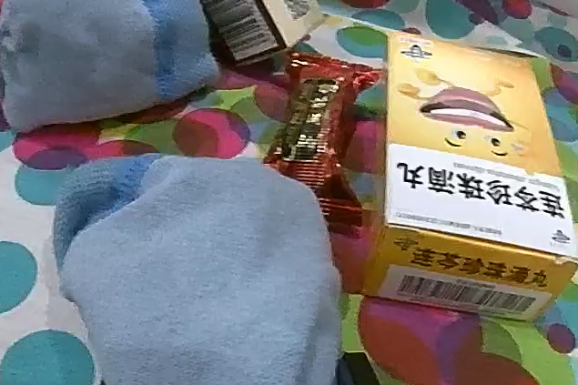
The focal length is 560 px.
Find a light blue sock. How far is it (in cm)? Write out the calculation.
Position in the image: (197, 269)
Opposite edges: (100, 374), (339, 295)
Apparent size = √((339 - 100)² + (374 - 295)²) = 252 px
True size ≈ 4.7 cm
Depth = focal length · true size / apparent size = 560 · 4.7 / 252 = 10.4 cm
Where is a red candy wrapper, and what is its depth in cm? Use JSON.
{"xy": [309, 151], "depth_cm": 14.9}
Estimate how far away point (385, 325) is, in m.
0.136
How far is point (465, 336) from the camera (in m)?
0.134
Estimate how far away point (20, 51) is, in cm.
14.4
